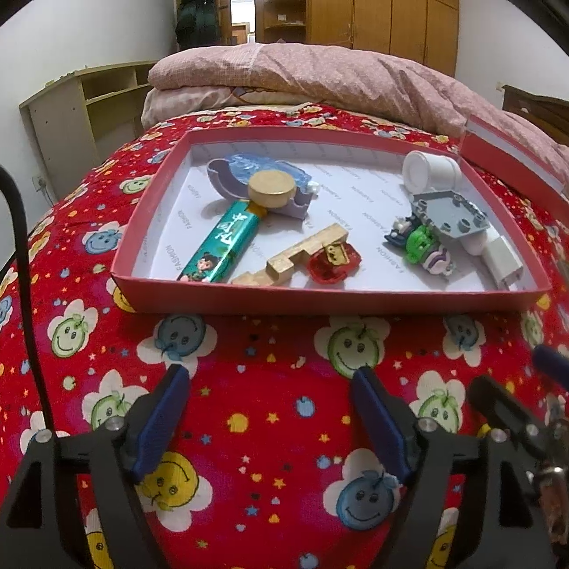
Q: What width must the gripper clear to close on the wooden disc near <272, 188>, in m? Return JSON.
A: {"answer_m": 0.030}
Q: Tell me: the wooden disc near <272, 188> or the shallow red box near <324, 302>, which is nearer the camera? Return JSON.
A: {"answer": "shallow red box"}
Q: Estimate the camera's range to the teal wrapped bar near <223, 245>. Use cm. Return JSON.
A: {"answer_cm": 14.5}
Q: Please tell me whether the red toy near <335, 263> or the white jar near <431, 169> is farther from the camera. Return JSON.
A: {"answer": "white jar"}
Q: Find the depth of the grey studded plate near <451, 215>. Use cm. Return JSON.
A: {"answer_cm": 15.0}
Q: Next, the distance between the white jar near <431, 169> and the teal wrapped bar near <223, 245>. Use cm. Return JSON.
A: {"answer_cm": 17.3}
